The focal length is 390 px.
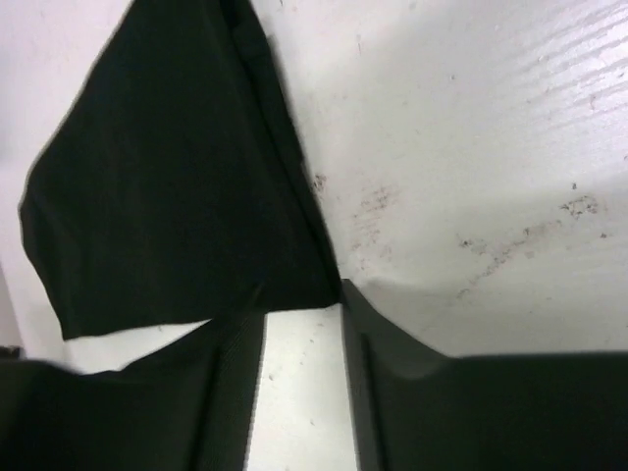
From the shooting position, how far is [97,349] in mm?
408

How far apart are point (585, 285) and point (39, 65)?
46.4cm

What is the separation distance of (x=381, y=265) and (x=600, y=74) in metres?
0.092

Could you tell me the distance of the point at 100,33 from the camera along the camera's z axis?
275mm

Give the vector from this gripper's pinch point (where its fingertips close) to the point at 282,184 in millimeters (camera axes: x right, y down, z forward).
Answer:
(-10, -44, 28)

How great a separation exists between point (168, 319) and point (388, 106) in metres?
0.219

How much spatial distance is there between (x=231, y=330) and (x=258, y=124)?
0.365ft

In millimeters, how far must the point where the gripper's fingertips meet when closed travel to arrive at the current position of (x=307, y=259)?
30

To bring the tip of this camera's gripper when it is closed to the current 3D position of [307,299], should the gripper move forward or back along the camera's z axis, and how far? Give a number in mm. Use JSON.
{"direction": "forward", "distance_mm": 35}

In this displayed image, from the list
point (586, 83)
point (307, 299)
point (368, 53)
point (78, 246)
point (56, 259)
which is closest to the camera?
point (586, 83)

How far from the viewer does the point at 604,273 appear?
108mm

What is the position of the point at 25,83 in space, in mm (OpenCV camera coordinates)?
(-308, -165, 404)

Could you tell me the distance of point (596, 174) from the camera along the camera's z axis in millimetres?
105

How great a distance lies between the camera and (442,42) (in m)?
0.125

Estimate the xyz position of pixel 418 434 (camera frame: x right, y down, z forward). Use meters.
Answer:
(0.014, 0.026, 0.052)

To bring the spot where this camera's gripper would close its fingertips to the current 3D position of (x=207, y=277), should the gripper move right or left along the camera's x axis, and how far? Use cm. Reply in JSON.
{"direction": "left", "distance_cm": 5.9}

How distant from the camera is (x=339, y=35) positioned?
0.149 metres

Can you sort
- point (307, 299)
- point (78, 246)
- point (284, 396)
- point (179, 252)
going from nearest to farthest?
point (307, 299)
point (284, 396)
point (179, 252)
point (78, 246)

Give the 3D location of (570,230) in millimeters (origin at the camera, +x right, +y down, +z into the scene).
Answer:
(74, -3, 112)

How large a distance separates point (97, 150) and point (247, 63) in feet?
0.588

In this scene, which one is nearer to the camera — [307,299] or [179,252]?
[307,299]

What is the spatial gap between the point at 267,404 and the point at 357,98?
0.574ft

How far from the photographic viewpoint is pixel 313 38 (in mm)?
157

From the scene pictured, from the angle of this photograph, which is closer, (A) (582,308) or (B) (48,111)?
(A) (582,308)

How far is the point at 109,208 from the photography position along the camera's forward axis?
0.300 m

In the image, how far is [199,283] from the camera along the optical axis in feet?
0.777

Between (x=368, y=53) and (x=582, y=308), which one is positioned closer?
(x=582, y=308)
